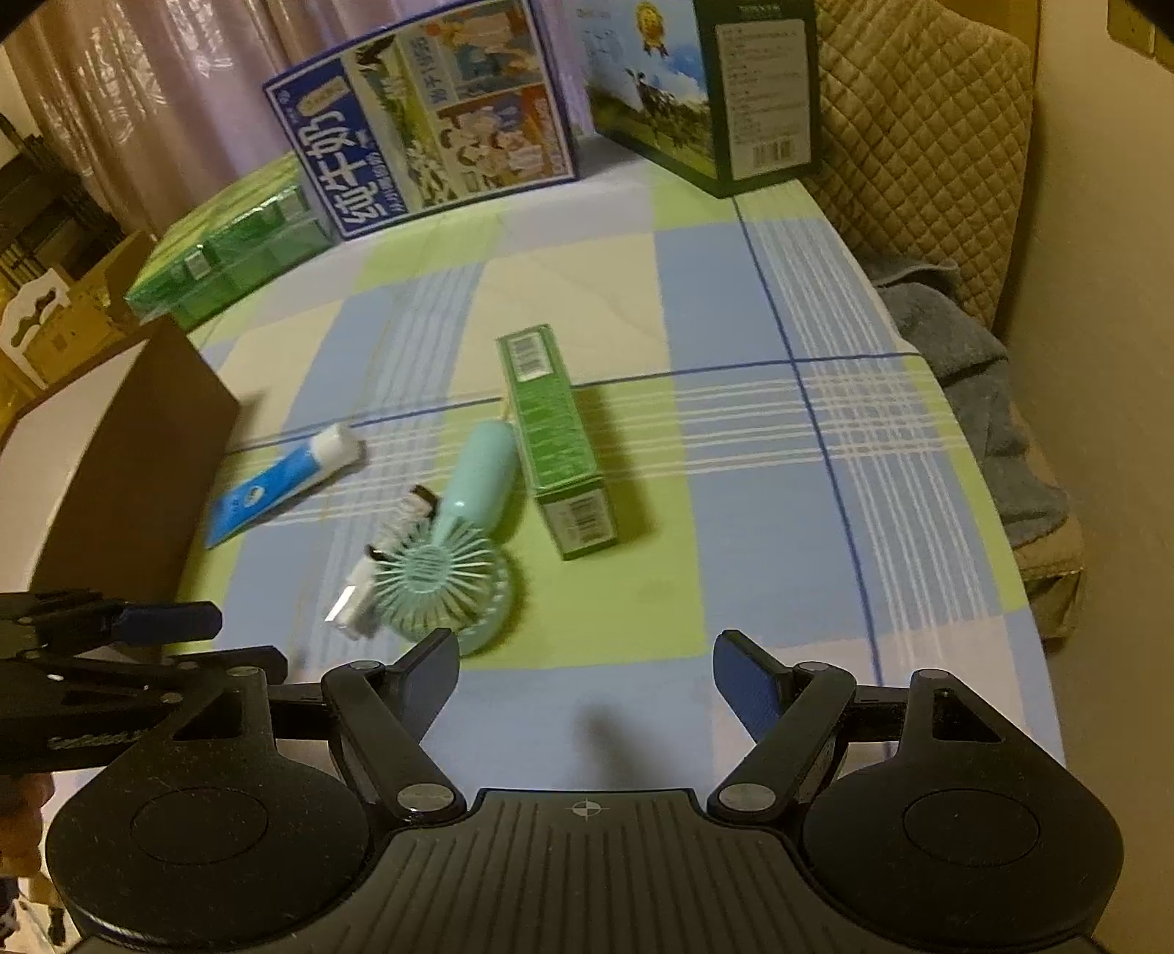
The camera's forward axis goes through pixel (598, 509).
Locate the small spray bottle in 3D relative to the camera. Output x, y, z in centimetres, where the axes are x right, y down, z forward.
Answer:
(-11.9, 4.3, 26.1)
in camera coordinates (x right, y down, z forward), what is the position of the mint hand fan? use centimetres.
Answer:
(-6.2, 1.7, 24.8)
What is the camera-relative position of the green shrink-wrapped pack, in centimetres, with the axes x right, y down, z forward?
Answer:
(-41.1, -29.9, 46.9)
